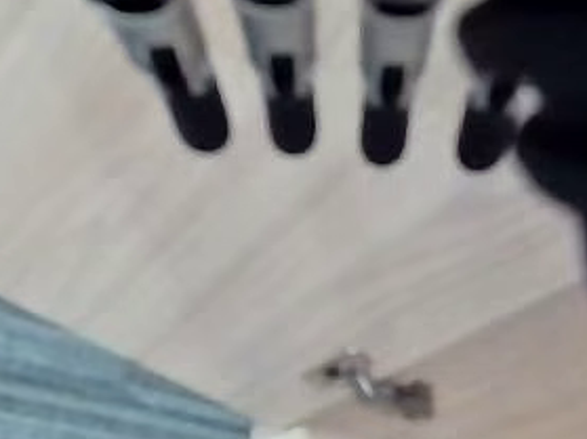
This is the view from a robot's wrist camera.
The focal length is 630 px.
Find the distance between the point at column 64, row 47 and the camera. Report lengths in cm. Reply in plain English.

The distance from the camera to the point at column 64, row 47 is 28.5 cm.

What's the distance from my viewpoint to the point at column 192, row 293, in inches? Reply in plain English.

The point at column 192, row 293 is at a depth of 15.5 in.

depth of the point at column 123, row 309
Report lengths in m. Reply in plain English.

From where the picture was taken, the point at column 123, row 309 is about 0.421 m away.

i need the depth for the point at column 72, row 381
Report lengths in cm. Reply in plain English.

Seen from the camera, the point at column 72, row 381 lies at a depth of 49.0 cm.

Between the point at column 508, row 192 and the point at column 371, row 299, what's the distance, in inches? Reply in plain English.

Straight-line distance, the point at column 508, row 192 to the point at column 371, row 299: 4.4 in.

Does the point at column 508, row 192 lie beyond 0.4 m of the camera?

No.

